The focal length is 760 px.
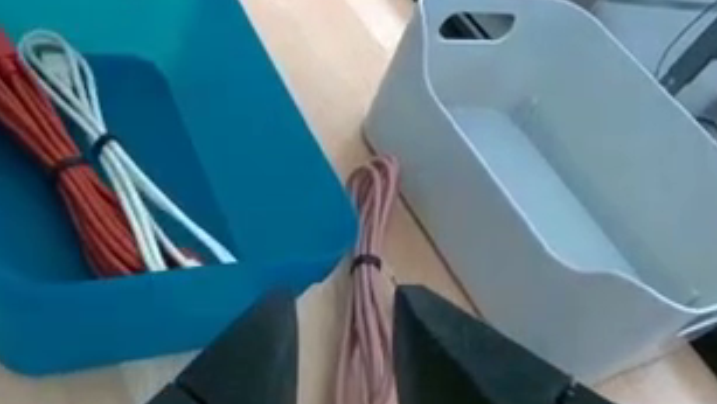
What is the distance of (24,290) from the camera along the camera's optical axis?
0.20 metres

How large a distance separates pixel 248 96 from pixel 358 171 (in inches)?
3.08

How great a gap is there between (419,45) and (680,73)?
8.764 ft

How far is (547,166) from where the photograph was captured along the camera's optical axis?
469 millimetres

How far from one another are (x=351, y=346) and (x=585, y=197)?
8.32 inches

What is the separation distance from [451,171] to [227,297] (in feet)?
0.48

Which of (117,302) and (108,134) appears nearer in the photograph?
(117,302)

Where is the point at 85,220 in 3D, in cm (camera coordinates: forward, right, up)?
(27.6, -10.4, -0.7)

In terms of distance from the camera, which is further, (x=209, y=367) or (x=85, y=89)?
(x=85, y=89)

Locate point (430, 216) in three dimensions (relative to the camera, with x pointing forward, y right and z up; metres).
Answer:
(0.375, 0.034, -0.007)

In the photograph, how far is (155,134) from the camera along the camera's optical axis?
34.4 cm

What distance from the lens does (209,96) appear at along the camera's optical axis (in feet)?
1.12

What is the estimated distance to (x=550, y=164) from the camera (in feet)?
1.54

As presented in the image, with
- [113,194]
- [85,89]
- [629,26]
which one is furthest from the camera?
[629,26]

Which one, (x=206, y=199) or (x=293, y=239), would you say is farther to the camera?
(x=206, y=199)

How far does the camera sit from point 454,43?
424 millimetres

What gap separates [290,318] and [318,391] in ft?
0.69

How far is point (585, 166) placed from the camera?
0.46m

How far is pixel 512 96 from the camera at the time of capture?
0.48 meters

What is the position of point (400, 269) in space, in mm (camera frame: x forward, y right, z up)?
(359, 19, -31)

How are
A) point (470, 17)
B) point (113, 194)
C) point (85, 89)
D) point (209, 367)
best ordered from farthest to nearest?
1. point (470, 17)
2. point (85, 89)
3. point (113, 194)
4. point (209, 367)

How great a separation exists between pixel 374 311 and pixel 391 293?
0.03 meters

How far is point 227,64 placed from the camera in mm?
328
